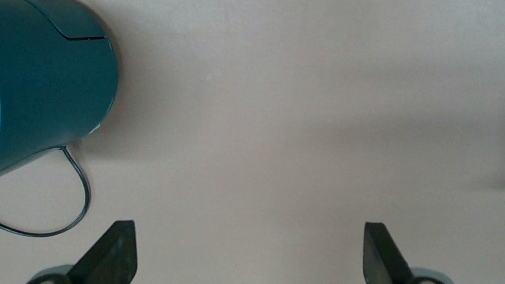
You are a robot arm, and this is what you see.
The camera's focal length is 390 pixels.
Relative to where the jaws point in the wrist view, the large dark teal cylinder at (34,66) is 77 mm up.
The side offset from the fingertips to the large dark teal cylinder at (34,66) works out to 243 mm left.
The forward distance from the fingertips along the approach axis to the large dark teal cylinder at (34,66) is 249 mm.
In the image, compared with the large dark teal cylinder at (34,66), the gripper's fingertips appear lower.
